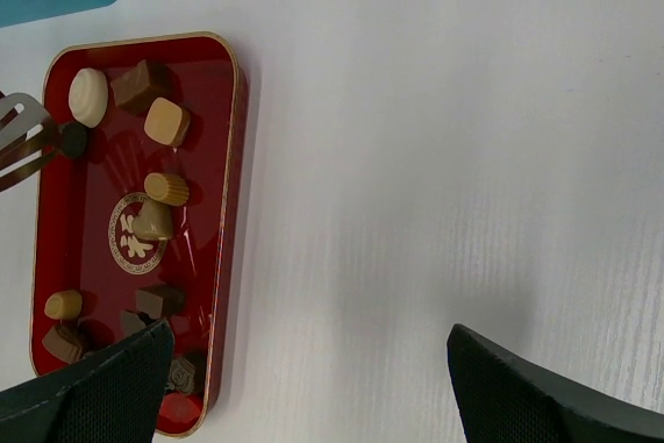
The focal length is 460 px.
Q: How far is the glossy red tray seen at (88, 255) from the chocolate seen at (145, 81)?
A: 13.1 cm
Q: Tell me which of the chocolate seen at (145, 81) and the glossy red tray seen at (88, 255) sits nearer to the lens.
A: The chocolate
Q: What is the real-world size of the chocolate seen at (145, 81) at its longest?
A: 3.9 cm
Q: Hey, how wide's the chocolate seen at (145, 81)?
A: 2.2 cm
